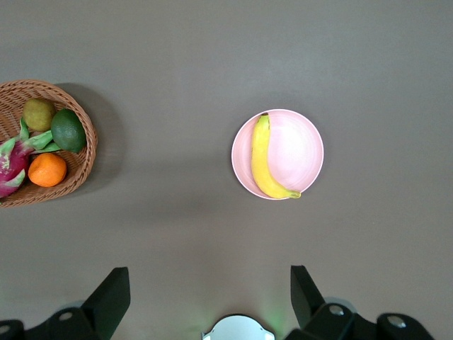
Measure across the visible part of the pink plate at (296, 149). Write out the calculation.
Physical size ≈ 20.0 cm
Edge pixels: (232, 165), (322, 141)
Size in the image = sqrt((322 - 232)^2 + (165 - 141)^2) = 93 px
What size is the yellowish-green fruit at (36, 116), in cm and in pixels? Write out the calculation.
Physical size ≈ 6.8 cm
Edge pixels: (32, 129), (43, 98)
Size in the image = sqrt((43 - 32)^2 + (129 - 98)^2) = 33 px
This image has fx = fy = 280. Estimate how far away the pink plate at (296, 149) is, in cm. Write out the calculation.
Depth = focal length * physical size / size in the image = 280 * 20.0 / 93 = 60.2 cm
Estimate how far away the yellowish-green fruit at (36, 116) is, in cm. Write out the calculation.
Depth = focal length * physical size / size in the image = 280 * 6.8 / 33 = 57.7 cm
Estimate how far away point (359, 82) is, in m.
0.573
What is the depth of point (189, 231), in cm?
66.2
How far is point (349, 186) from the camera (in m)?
0.622
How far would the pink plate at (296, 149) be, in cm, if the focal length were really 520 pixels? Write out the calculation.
Depth = focal length * physical size / size in the image = 520 * 20.0 / 93 = 111.8 cm
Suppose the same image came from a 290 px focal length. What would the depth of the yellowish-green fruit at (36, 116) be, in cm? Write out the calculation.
Depth = focal length * physical size / size in the image = 290 * 6.8 / 33 = 59.8 cm
